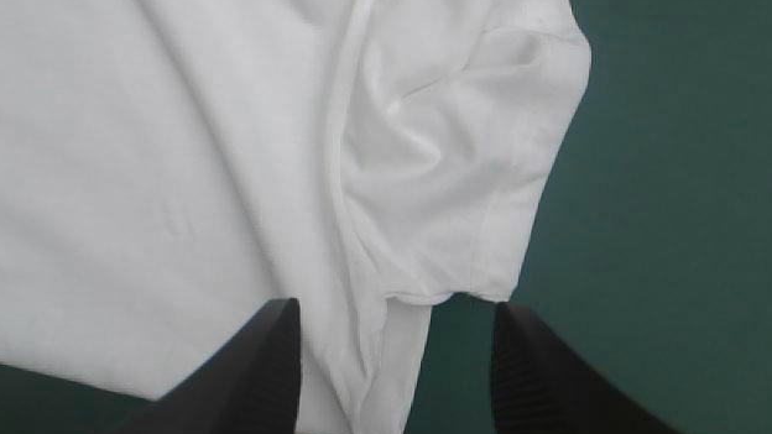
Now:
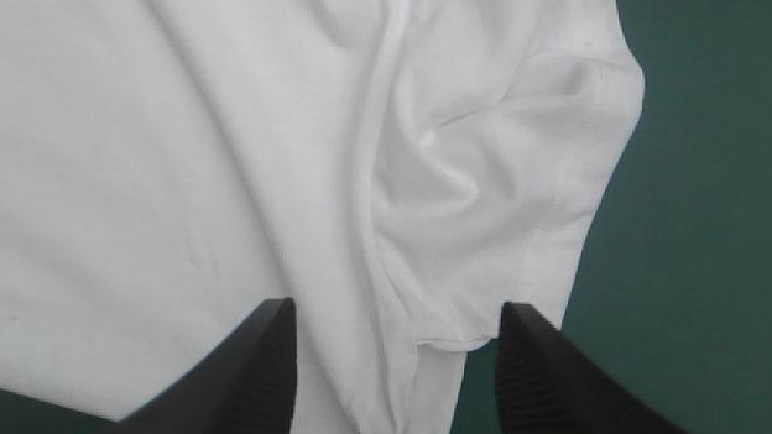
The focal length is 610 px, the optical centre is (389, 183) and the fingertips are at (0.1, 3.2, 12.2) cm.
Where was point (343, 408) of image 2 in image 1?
[316, 359]
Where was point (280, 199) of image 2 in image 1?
[254, 166]
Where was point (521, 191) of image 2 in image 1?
[480, 154]
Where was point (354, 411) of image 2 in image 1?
[326, 361]
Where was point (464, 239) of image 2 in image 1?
[428, 200]
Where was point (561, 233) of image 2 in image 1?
[517, 194]
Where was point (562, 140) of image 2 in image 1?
[517, 107]
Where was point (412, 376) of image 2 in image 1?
[381, 327]
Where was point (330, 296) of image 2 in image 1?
[303, 254]
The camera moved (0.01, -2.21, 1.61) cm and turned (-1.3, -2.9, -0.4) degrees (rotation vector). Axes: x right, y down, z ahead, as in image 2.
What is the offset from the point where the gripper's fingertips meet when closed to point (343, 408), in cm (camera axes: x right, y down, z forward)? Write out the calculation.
Match in image 1: (316, 359)
Lens distortion: small
With the camera's turn undone = (316, 359) rotated by (1.3, 2.9, 0.4) degrees = (346, 343)
Shift in y = 343 - 408 = -65 px
Pixels from centre = 343 - 183 = 160 px
Depth = (focal length · move down - pixels from centre · move ahead) / shift = (610 · (-2.21) - 160 · 1.61) / (-65) = (-1348.1 - 257.6) / (-65) = -1605.7 / (-65) = 24.7 cm
Right of the camera = (x - centre x) · depth / focal length = (343 - 389) · 24.7 / 610 = -1.9 cm
Down from the camera = (y - centre y) · depth / focal length = (408 - 183) · 24.7 / 610 = 9.1 cm
From the fingertips = (right, down, depth) - fingertips = (-1.9, 9.1, 24.7) - (0.1, 3.2, 12.2) = (-2.0, 5.9, 12.5) cm
Is that point where the fingertips would close? no
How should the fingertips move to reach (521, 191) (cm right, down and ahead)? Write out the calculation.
Match in image 1: (480, 154)
Lens distortion: small
With the camera's turn undone = (480, 154) rotated by (1.3, 2.9, 0.4) degrees = (512, 141)
Shift in y = 141 - 191 = -50 px
Pixels from centre = 141 - 183 = -42 px
Depth = (focal length · move down - pixels from centre · move ahead) / shift = (610 · (-2.21) - (-42) · 1.61) / (-50) = (-1348.1 - (-67.62)) / (-50) = -1280.48 / (-50) = 25.6 cm
Right of the camera = (x - centre x) · depth / focal length = (521 - 389) · 25.6 / 610 = 5.5 cm
Down from the camera = (y - centre y) · depth / focal length = (191 - 183) · 25.6 / 610 = 0.3 cm
From the fingertips = (right, down, depth) - fingertips = (5.5, 0.3, 25.6) - (0.1, 3.2, 12.2) = (5.4, -2.9, 13.4) cm
Is that point where the fingertips would close? no
